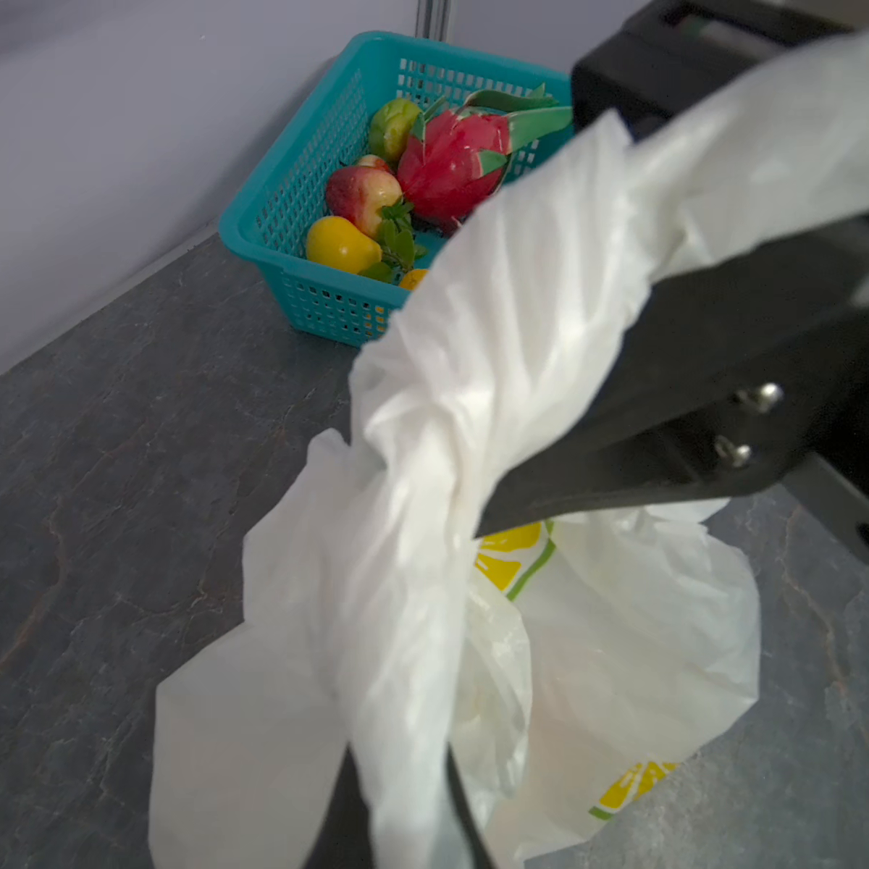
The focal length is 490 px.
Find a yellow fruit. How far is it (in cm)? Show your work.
Position in the image: (343, 248)
Endpoints: (307, 233), (381, 256)
Apparent size = √((381 - 307)² + (256 - 233)²) = 77 px
Physical size ≈ 6.7 cm
Distance from the camera = focal length · physical size / apparent size = 490 · 6.7 / 77 = 42.6 cm
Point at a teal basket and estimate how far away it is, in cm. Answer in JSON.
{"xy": [318, 143], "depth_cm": 44.9}
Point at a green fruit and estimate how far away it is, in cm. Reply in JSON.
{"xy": [391, 122], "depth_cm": 50.4}
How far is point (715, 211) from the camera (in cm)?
5.8
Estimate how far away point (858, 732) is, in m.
0.313
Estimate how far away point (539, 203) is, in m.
0.062
